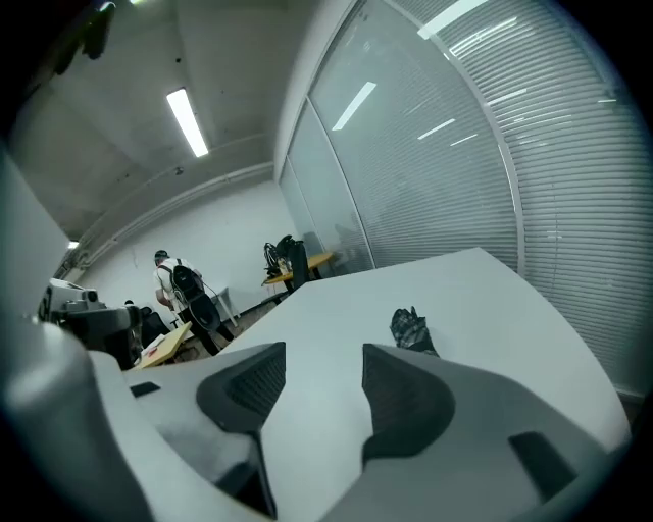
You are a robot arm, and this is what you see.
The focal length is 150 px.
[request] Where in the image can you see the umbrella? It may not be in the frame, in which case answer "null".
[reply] [410, 328]
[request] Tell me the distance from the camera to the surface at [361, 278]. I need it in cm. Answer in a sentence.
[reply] The camera sees the surface at [361, 278] at a depth of 70.4 centimeters.
